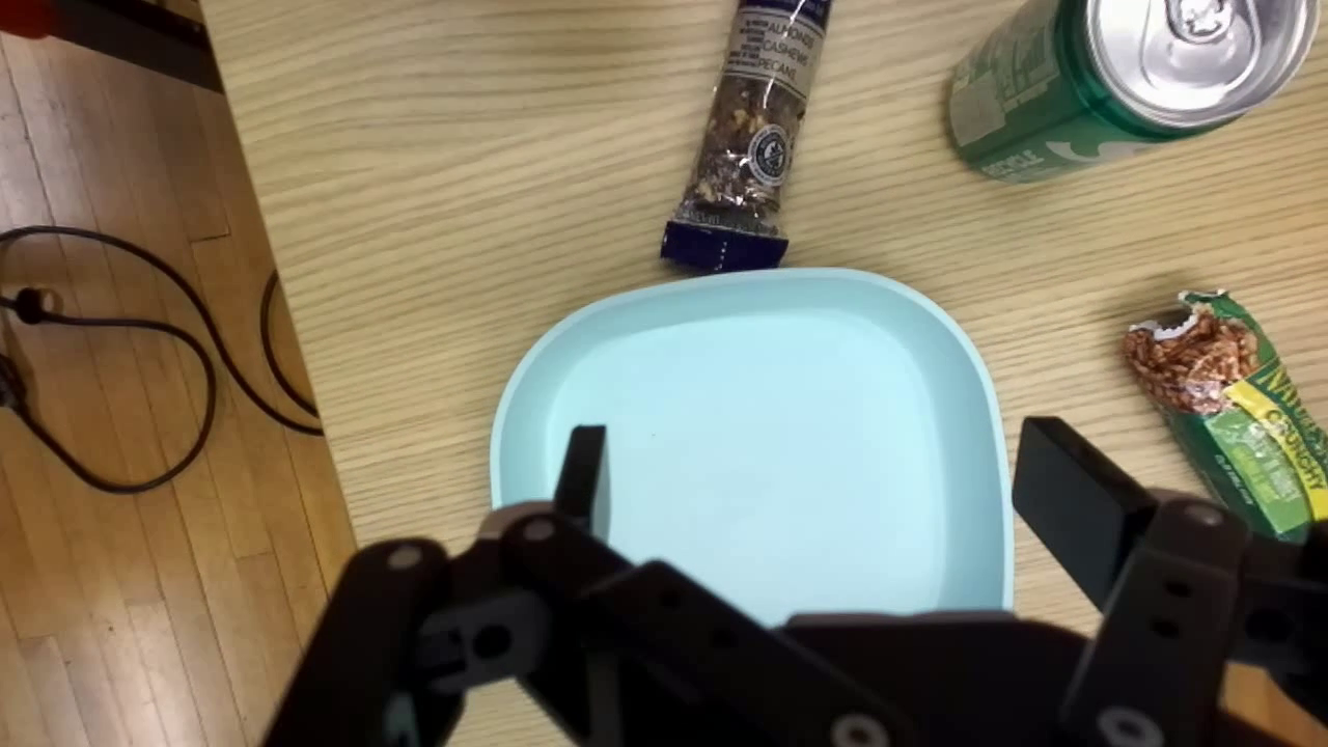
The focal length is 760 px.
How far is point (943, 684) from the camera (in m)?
0.086
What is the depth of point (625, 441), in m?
0.302
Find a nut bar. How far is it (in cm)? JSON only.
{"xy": [1200, 356], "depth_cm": 27.5}
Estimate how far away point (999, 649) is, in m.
0.091
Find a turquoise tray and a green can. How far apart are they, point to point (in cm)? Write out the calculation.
Turquoise tray: pixel (785, 385), depth: about 29.9 cm
Green can: pixel (1100, 79), depth: about 18.9 cm
Gap in the image plane: about 9.9 cm
Depth gap = 29.9 - 18.9 = 11.0 cm
Straight-line distance = sqrt(gap in the image plane^2 + depth gap^2) = sqrt(9.9^2 + 11.0^2) = 14.8 cm
